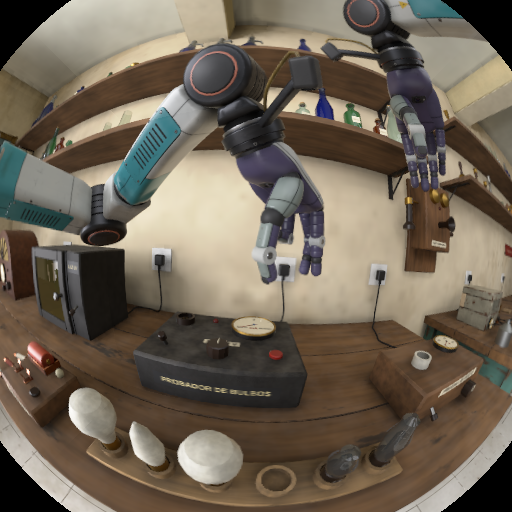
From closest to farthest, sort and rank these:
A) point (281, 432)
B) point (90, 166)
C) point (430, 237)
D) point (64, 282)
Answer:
point (281, 432)
point (64, 282)
point (430, 237)
point (90, 166)

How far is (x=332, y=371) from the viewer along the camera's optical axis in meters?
0.368

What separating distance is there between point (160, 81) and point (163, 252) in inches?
29.71

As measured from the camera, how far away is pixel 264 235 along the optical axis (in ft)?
0.553

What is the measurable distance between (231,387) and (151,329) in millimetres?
375

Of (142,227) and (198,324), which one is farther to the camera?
(142,227)

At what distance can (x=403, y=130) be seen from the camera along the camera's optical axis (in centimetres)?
17.1

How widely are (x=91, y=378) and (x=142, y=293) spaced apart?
1.511ft

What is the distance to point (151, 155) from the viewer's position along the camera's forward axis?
0.583 feet

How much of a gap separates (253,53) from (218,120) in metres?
0.644

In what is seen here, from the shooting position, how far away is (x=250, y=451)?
0.544 feet

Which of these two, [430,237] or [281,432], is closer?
[281,432]

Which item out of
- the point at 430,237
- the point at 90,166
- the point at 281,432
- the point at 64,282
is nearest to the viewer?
the point at 281,432

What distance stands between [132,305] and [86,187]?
0.583 metres

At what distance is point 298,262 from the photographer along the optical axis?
2.114ft

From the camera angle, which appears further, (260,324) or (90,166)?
(90,166)

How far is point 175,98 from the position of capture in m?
0.132

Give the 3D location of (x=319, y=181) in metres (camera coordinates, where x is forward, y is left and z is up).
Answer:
(0.622, -0.228, 0.267)

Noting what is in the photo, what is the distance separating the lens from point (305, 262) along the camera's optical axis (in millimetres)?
244

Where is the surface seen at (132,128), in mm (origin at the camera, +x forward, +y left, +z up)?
(402, 377, 389)

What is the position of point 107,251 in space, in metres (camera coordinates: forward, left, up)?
(0.429, 0.424, 0.013)

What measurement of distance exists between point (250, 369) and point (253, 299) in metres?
0.395

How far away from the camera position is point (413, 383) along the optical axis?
189mm
